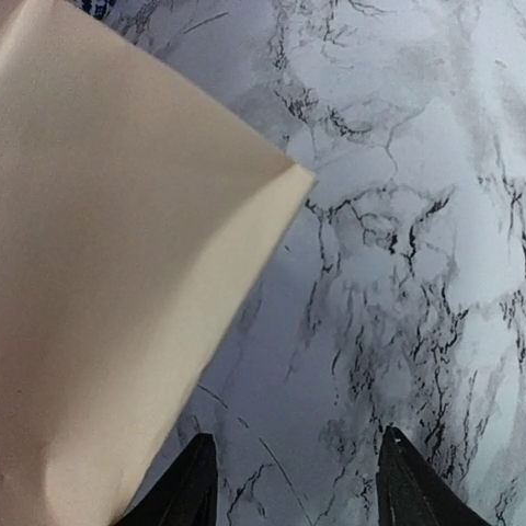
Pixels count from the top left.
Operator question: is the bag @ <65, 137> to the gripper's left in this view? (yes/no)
Yes
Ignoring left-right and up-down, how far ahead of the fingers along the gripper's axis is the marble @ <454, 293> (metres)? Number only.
0.038
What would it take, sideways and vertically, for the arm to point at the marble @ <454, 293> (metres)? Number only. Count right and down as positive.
[+0.052, -0.027]
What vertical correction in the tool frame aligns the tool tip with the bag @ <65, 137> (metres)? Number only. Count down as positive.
-0.083
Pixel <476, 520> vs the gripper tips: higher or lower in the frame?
Lower
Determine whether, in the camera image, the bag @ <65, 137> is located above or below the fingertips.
Above
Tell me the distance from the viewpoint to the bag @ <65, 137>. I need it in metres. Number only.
0.055
